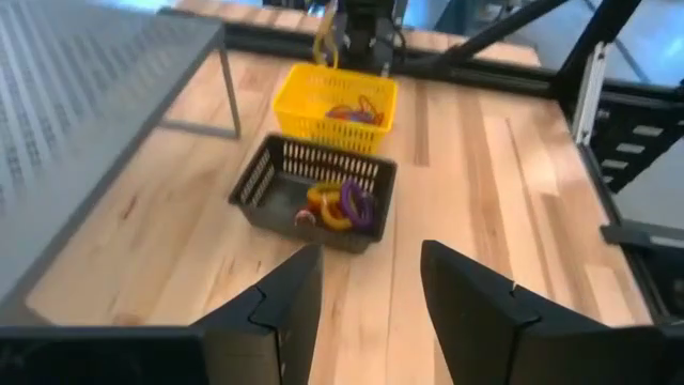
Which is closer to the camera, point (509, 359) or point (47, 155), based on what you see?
point (509, 359)

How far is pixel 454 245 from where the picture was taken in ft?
1.300

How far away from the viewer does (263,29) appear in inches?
25.35

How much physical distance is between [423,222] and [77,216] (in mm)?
329

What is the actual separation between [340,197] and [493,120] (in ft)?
1.072

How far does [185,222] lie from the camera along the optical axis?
1.258ft

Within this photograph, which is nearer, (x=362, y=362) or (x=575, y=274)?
(x=362, y=362)

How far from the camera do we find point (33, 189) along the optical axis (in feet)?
0.687

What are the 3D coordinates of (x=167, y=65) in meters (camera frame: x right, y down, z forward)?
(-0.157, -0.115, 0.305)

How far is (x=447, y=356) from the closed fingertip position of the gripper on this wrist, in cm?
3.5

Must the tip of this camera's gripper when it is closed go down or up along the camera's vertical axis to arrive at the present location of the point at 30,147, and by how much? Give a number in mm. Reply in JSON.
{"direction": "up", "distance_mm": 52}

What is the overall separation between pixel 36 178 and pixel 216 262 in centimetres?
17.4

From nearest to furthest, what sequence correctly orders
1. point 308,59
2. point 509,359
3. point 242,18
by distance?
point 509,359 < point 308,59 < point 242,18

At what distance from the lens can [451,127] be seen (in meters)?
0.532

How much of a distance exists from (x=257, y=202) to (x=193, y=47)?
169 millimetres

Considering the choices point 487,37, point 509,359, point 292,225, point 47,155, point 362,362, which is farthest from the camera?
point 487,37

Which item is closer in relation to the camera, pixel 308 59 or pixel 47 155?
pixel 47 155

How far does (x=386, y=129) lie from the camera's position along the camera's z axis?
0.426m

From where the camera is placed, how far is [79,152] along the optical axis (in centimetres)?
23.1

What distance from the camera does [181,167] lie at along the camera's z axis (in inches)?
17.11

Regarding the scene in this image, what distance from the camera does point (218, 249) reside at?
366 mm

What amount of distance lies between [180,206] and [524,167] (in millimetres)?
458

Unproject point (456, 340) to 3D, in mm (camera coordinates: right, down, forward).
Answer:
(27, 34, 81)

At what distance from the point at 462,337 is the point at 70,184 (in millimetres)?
243

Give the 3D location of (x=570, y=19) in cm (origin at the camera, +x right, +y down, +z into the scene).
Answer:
(183.9, -143.2, 278.3)

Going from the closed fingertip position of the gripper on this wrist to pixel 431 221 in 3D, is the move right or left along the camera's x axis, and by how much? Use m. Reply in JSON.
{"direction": "right", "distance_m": 0.094}

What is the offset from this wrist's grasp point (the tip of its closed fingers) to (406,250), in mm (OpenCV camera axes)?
(59, 42, 276)
